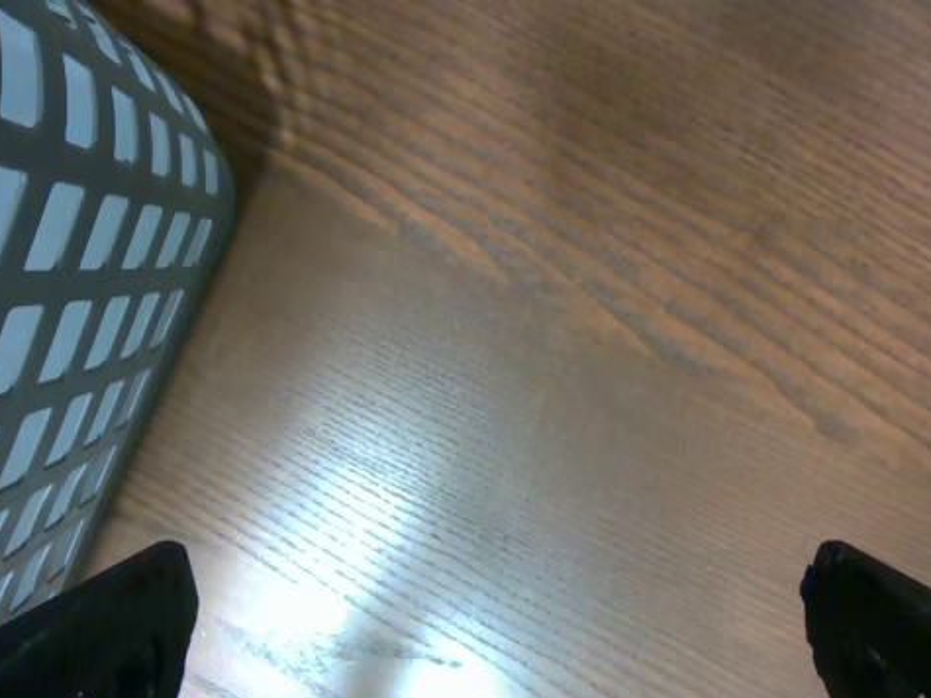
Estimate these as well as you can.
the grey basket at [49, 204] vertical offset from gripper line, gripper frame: up: 3.7 cm
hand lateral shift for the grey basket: left: 10.9 cm
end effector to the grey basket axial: 8.5 cm
